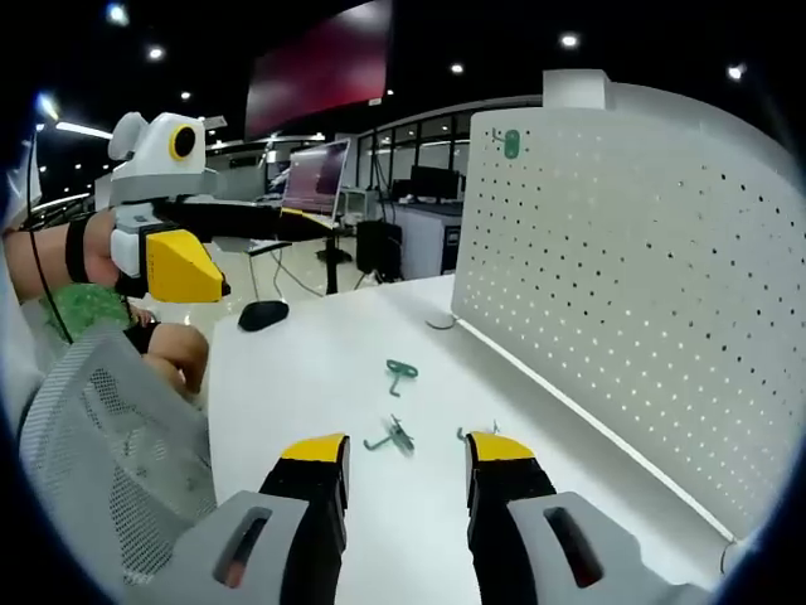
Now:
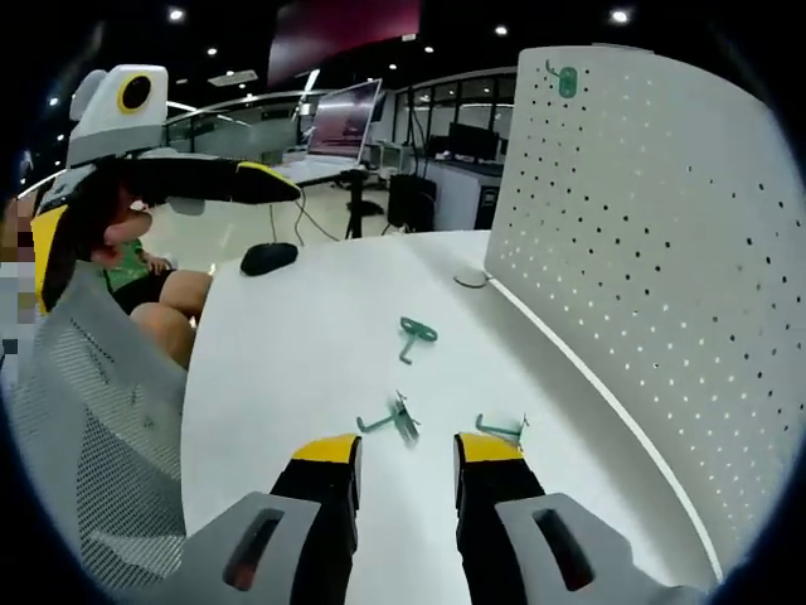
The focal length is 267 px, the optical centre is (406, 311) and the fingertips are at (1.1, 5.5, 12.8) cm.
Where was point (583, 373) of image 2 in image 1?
[552, 393]
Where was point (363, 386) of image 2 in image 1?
[359, 415]
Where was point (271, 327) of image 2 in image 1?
[277, 376]
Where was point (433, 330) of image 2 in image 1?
[414, 368]
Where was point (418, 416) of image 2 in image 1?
[411, 433]
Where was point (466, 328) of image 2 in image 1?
[442, 363]
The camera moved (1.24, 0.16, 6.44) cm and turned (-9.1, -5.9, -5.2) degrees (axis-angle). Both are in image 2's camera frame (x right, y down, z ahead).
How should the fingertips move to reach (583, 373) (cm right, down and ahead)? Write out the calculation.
Same point in image 1: (552, 393)
Lens distortion: too large to triangulate
Estimated depth: about 25.8 cm
Right of the camera: about 20.9 cm
Down from the camera: about 7.4 cm
Offset = (right, down, depth) - fingertips = (20.9, 7.4, 25.8) - (1.1, 5.5, 12.8) = (19.8, 1.9, 13.0) cm
Between the fingers? no
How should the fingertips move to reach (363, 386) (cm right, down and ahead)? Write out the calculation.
Same point in image 1: (359, 415)
Lens distortion: too large to triangulate
Estimated depth: about 23.2 cm
Right of the camera: about -3.9 cm
Down from the camera: about 6.8 cm
Offset = (right, down, depth) - fingertips = (-3.9, 6.8, 23.2) - (1.1, 5.5, 12.8) = (-5.0, 1.3, 10.4) cm
Between the fingers? no
